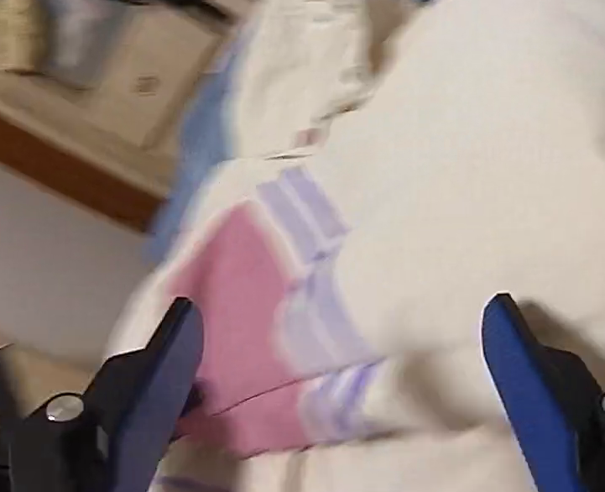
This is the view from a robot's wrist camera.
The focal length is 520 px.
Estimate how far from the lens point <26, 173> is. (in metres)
2.111 metres
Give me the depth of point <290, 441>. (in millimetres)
256 millimetres
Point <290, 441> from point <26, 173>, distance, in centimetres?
227.5 centimetres
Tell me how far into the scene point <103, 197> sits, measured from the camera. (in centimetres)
221.9 centimetres
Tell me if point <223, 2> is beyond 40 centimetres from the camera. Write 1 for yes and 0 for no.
1
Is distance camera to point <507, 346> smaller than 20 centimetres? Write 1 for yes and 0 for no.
1
